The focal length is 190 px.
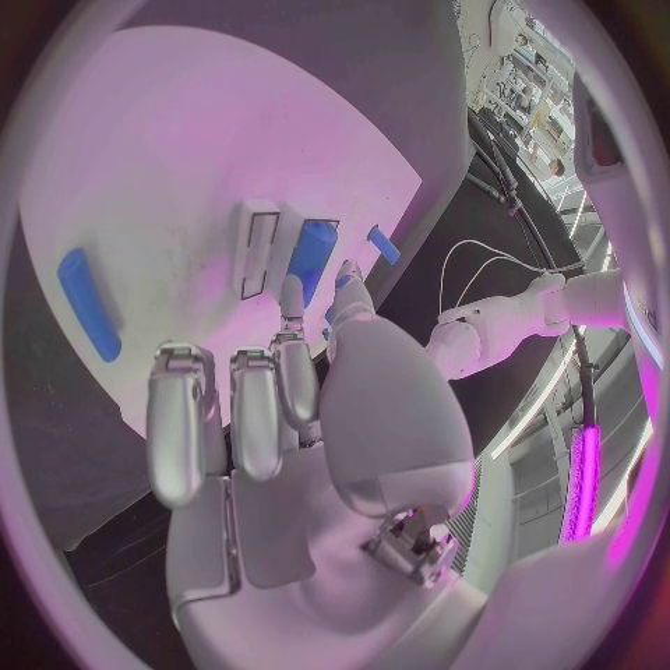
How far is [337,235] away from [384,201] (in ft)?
0.390

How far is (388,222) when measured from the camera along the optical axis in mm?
257

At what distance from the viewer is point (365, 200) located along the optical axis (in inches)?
6.96

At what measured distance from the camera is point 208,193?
2.87 inches

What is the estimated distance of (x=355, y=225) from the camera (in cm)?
19.5

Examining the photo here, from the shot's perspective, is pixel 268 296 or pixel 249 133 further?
pixel 268 296

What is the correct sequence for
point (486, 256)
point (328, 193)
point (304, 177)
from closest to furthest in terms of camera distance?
point (304, 177), point (328, 193), point (486, 256)

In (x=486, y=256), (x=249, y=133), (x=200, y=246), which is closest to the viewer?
(x=249, y=133)

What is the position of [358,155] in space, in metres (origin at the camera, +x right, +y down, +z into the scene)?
(0.024, -0.117, 0.127)

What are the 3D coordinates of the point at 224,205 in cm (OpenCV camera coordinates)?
(-5.7, -5.6, 8.4)

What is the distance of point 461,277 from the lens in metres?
0.551

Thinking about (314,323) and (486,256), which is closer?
(314,323)

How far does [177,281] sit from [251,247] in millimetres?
48

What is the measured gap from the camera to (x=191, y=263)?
0.293 feet

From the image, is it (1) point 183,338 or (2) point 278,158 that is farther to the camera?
(1) point 183,338

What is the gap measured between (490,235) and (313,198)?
0.676 meters

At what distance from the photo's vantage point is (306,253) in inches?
5.03

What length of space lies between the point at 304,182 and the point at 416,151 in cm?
17.3

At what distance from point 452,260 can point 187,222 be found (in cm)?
71.6

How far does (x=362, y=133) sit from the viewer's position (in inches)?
4.43

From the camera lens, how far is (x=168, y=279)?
82mm

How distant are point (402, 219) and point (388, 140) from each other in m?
0.175

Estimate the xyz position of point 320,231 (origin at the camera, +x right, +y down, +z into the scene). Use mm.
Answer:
(-6, -57, 123)
